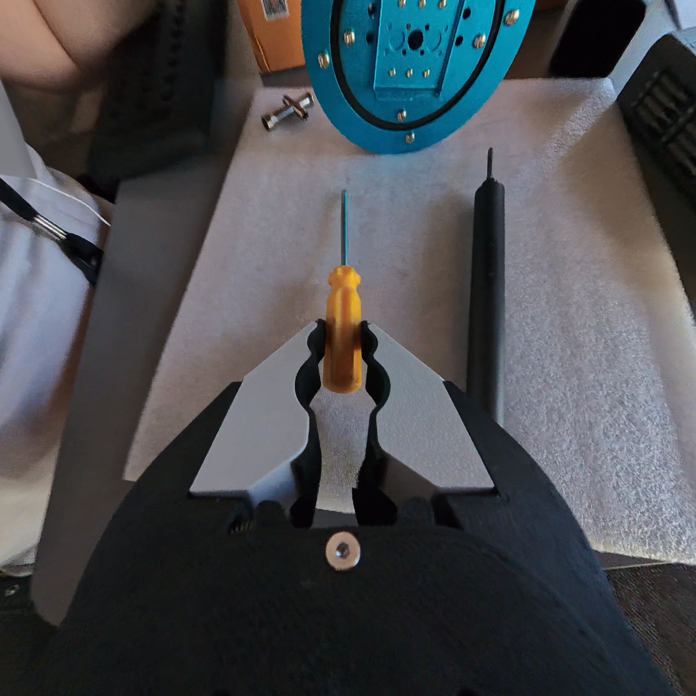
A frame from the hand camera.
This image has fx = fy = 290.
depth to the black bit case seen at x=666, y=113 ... 18cm
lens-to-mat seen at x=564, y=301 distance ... 16cm
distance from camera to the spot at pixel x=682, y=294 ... 15cm
